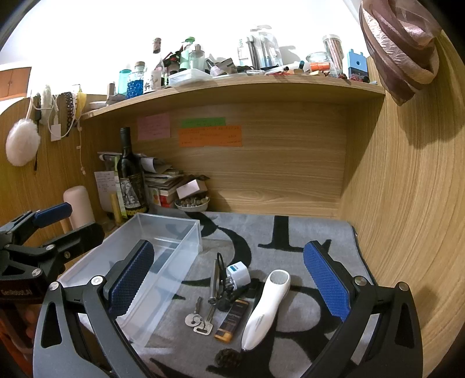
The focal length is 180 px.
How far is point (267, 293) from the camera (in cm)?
23.7
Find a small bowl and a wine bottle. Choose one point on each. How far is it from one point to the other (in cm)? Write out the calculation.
Small bowl: pixel (196, 209), depth ≈ 52.1 cm
Wine bottle: pixel (130, 171), depth ≈ 43.4 cm
Difference in the image plane ≈ 20.2 cm
Depth difference = 52.1 - 43.4 = 8.7 cm
Distance = sqrt(difference in the image plane^2 + depth difference^2) = sqrt(20.2^2 + 8.7^2) = 22.0 cm
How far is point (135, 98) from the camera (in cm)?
32.2
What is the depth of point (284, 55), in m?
0.407
